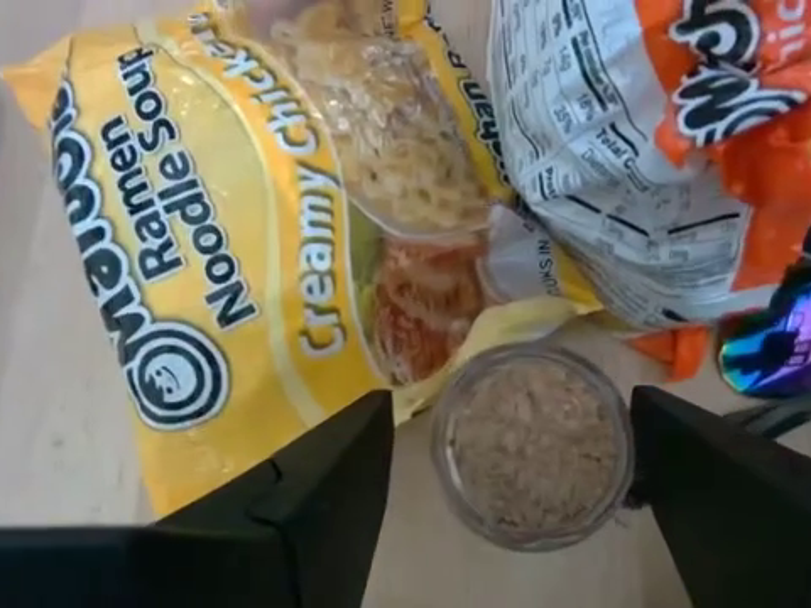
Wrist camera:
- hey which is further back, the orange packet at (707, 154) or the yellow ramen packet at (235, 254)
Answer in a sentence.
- The yellow ramen packet, it's more distant.
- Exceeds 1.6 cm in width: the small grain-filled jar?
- yep
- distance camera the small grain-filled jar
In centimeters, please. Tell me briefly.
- Looks like 9.7 cm.
